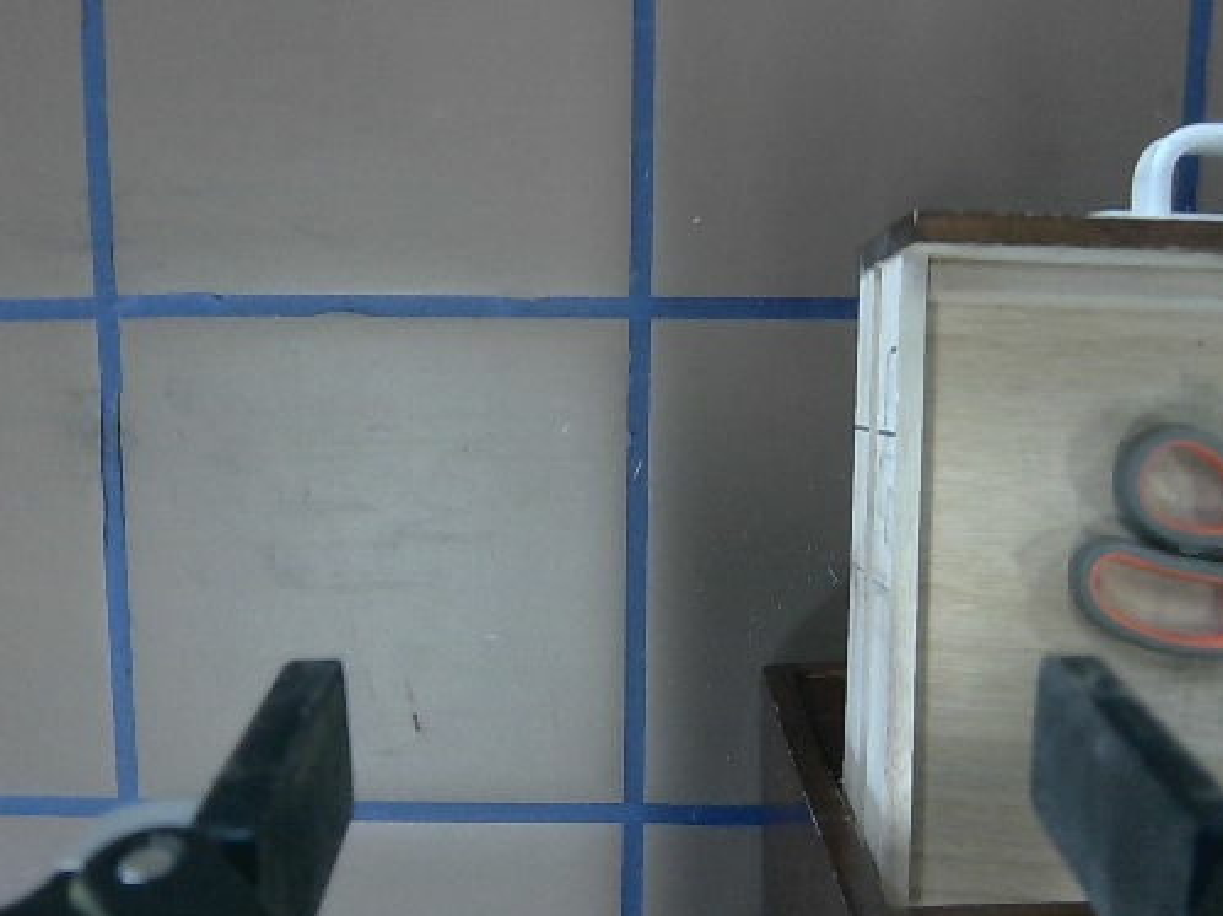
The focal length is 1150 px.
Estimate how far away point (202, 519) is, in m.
0.522
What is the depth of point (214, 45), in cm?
49.8
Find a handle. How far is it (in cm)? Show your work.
Position in the image: (1170, 602)
Endpoints: (1208, 653), (1221, 565)
Apparent size = √((1221 - 1208)² + (653 - 565)²) = 89 px
Real size ≈ 3.1 cm
Depth = focal length × real size / apparent size = 1150 × 3.1 / 89 = 40.1 cm
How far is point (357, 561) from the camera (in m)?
0.523
